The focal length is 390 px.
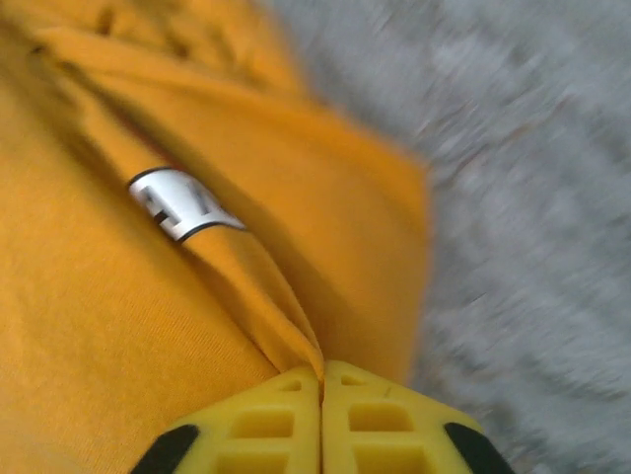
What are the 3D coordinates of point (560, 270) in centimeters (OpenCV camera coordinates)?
(12.4, 1.7, 19.5)

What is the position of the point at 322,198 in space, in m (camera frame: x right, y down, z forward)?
(0.003, -0.016, 0.161)

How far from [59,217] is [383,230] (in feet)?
0.401

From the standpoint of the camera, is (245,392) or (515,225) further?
(515,225)

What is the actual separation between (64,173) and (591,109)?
0.866ft

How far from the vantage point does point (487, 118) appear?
0.212 m

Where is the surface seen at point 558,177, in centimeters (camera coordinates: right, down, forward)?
(13.1, -3.3, 20.6)

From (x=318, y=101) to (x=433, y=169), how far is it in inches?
2.81

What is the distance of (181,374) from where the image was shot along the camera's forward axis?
0.391ft

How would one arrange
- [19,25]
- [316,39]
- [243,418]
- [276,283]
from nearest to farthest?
[243,418]
[276,283]
[19,25]
[316,39]

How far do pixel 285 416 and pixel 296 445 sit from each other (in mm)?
13

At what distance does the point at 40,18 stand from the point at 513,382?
285 mm

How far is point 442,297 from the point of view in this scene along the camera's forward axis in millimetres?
189

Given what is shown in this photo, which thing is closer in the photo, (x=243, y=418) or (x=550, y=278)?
(x=243, y=418)

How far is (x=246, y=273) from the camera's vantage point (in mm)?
118

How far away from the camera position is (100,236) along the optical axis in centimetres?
12.9

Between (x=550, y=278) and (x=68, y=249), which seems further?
(x=550, y=278)

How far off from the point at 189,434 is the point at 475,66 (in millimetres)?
232

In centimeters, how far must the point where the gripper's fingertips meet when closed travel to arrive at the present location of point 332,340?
5.3

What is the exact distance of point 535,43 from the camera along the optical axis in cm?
22.4

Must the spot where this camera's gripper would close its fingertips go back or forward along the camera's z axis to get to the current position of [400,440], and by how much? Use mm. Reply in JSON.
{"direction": "back", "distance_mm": 34}

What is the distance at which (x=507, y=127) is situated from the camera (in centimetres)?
21.1

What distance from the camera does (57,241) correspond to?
0.428 feet

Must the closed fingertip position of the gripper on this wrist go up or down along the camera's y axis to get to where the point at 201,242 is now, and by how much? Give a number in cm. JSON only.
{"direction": "up", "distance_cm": 3.4}

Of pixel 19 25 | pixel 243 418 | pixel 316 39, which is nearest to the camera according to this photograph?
pixel 243 418

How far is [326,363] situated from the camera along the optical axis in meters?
0.089

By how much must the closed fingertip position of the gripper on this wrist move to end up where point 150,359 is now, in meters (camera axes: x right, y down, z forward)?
(-0.053, 0.003, 0.027)
